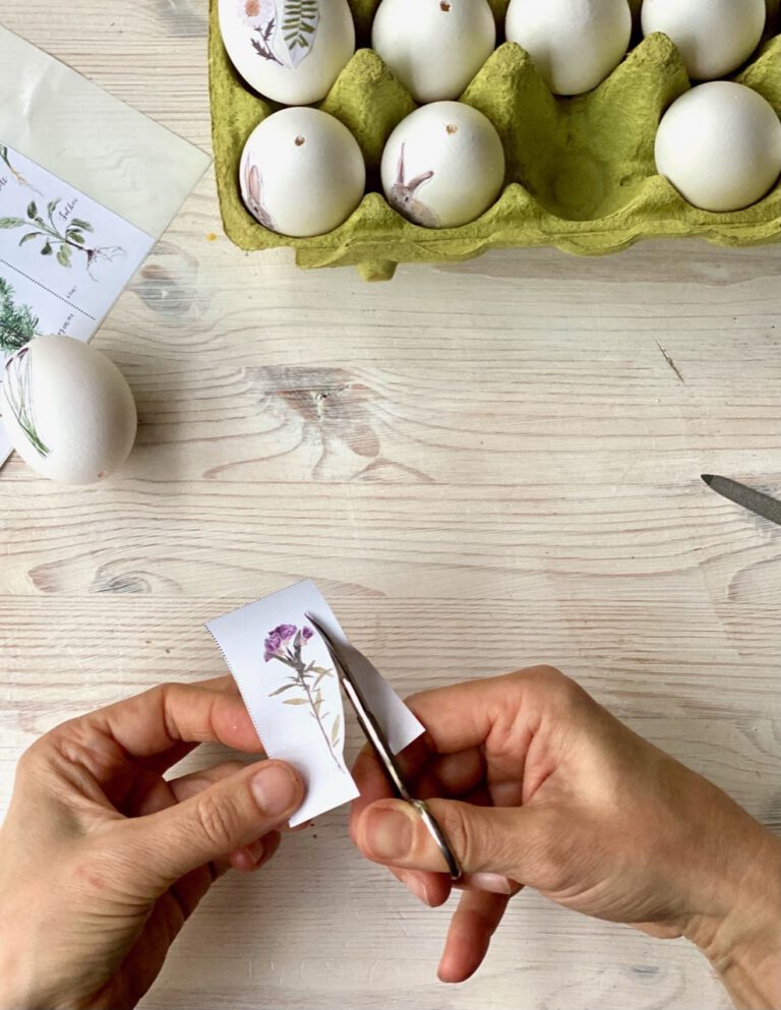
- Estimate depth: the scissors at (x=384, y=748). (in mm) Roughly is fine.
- 415 mm
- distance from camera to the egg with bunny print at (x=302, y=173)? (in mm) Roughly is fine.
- 441 mm
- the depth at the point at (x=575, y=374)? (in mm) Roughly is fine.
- 499 mm
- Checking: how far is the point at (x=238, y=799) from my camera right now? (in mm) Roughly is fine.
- 399 mm
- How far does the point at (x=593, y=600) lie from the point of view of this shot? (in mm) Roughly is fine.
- 485 mm
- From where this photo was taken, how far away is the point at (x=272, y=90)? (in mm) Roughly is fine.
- 458 mm
